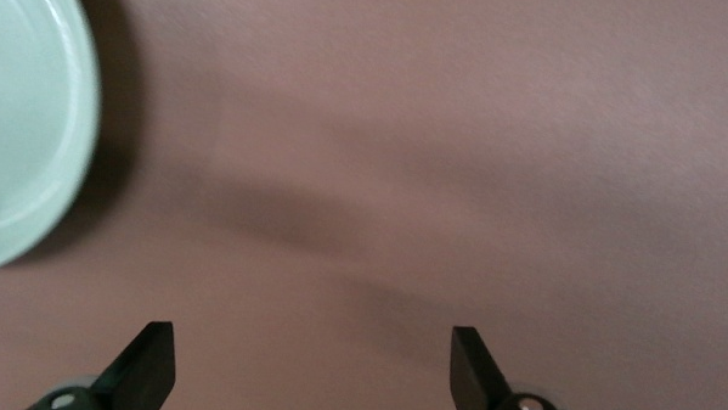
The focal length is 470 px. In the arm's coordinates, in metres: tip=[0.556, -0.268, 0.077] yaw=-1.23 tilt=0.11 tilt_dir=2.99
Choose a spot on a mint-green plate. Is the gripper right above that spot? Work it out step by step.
Mint-green plate: at (24, 78)
Going straight down, the gripper lands at: (331, 265)
Error right in the picture ≈ -0.146 m
Error up in the picture ≈ 0.098 m
Picture right, in the arm's axes = (cos(yaw), sin(yaw)) = (cos(-1.23), sin(-1.23)) = (0.334, -0.942)
Picture up, in the arm's axes = (-sin(yaw), cos(yaw)) = (0.942, 0.334)
Move = error right × picture right + error up × picture up = -0.146 × (0.334, -0.942) + 0.098 × (0.942, 0.334) = (0.044, 0.170) m
Goal = tip + move = (0.556, -0.268) + (0.044, 0.170) = (0.600, -0.098) m
Length of the move = √(0.044² + 0.170²) = 0.176 m
Lined up (within 0.02 m)? 0.176 ≥ 0.02, so no
